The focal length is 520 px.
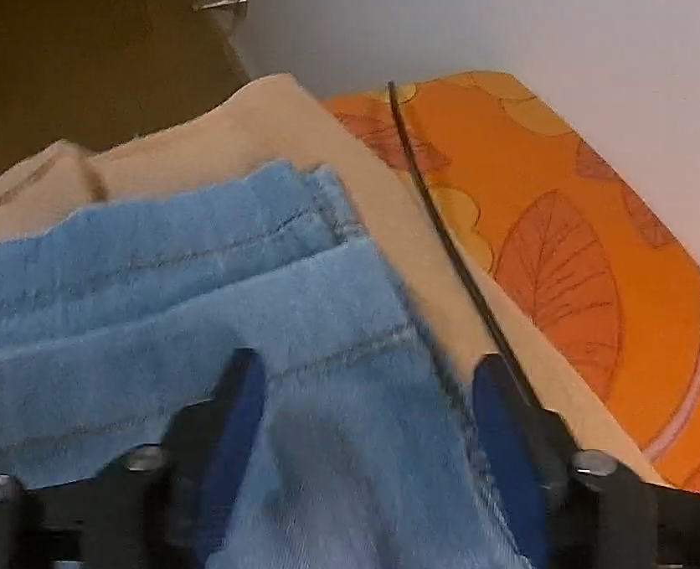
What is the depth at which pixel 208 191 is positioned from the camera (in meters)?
0.165

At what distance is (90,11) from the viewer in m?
0.732

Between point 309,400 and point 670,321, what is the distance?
0.146 meters

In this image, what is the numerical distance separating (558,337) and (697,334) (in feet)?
0.216

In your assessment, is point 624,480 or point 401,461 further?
point 401,461

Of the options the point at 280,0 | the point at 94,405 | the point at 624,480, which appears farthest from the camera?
the point at 280,0

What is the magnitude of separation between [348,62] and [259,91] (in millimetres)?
242

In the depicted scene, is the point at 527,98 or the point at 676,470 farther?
the point at 527,98

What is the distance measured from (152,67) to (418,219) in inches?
25.57

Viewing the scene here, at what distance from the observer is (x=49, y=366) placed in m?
0.124

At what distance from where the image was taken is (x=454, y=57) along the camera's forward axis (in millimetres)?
297

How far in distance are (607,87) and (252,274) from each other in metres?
0.180

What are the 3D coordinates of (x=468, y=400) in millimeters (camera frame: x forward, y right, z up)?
(136, 31, -32)

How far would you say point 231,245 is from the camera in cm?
15.0

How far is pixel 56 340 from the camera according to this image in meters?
0.128

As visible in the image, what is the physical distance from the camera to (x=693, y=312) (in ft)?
0.593

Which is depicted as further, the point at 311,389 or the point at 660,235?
the point at 660,235

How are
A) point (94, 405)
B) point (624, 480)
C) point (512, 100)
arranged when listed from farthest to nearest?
point (512, 100) > point (94, 405) > point (624, 480)

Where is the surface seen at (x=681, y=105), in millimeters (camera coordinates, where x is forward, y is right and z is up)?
(175, 138, 71)

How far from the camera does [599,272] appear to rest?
7.44 inches

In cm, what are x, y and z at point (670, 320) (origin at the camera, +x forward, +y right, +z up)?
(17.9, 12.6, -1.7)

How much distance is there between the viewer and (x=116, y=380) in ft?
0.408

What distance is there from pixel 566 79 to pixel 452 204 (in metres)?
0.098
